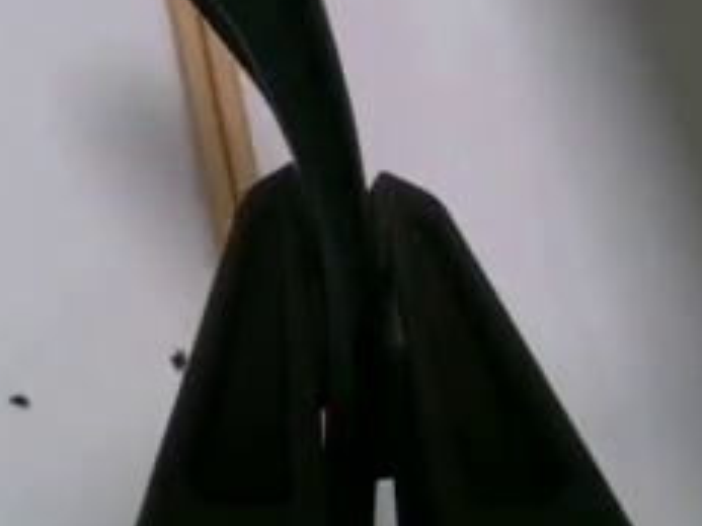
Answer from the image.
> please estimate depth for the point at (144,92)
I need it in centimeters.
21.0
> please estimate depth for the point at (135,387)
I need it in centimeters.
19.9
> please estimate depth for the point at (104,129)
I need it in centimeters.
20.7
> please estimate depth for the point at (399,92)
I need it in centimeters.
22.7
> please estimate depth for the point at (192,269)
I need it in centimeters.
20.6
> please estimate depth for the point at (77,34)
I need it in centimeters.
20.9
